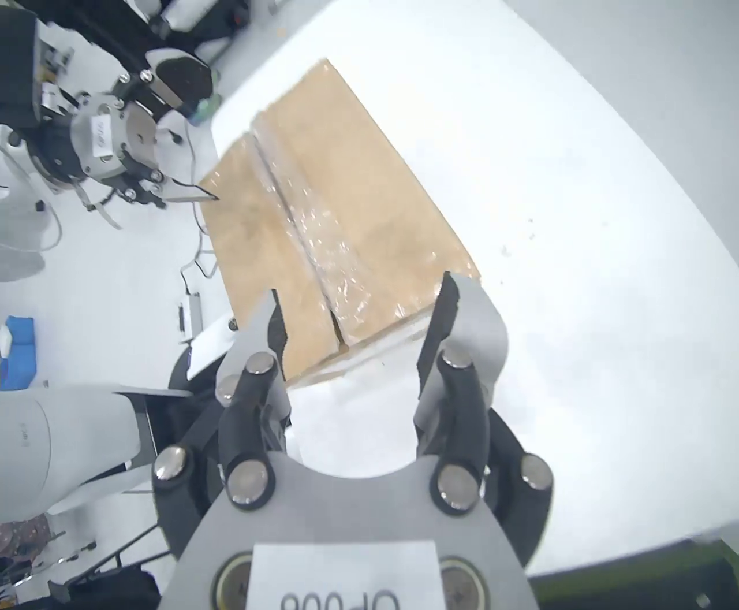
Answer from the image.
- the point at (437, 182) camera range: 38.9 cm
- distance from the point at (437, 182) to the point at (627, 177): 22.0 cm
- depth of the point at (107, 464): 49.7 cm
- the point at (107, 464) / the point at (176, 304) distance: 124.5 cm
- the point at (373, 393) depth estimate: 39.4 cm
- the point at (176, 304) distance from viewpoint: 157.3 cm
